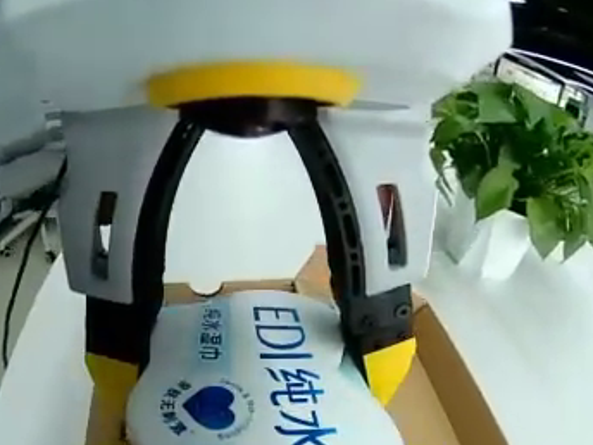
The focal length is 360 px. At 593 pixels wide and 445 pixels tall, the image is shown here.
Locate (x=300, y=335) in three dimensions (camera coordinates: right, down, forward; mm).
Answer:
(2, 38, 119)

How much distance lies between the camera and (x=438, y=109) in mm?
499

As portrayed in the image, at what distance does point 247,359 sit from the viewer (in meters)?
0.105

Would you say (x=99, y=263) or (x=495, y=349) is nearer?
(x=99, y=263)

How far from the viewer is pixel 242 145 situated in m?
0.926

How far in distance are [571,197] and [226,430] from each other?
1.693ft

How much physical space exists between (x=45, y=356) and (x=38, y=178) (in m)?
1.659

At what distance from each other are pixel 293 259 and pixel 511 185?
304 mm

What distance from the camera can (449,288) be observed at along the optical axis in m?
0.487

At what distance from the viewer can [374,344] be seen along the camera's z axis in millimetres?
115

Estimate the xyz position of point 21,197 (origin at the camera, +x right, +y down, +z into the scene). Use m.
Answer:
(-1.330, -0.176, 1.409)

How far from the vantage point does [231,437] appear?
7.7cm

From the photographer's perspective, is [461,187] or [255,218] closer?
[461,187]

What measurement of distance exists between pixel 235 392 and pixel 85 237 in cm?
6.4

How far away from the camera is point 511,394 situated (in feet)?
1.068

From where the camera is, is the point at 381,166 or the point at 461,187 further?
the point at 461,187

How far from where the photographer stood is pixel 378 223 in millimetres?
102

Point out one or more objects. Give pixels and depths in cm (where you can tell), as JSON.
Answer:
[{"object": "potted plant", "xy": [518, 169], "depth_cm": 40.8}, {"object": "box", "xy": [452, 392], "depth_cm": 29.1}, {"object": "pack", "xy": [261, 433], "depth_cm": 7.8}, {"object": "white table", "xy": [573, 433]}]
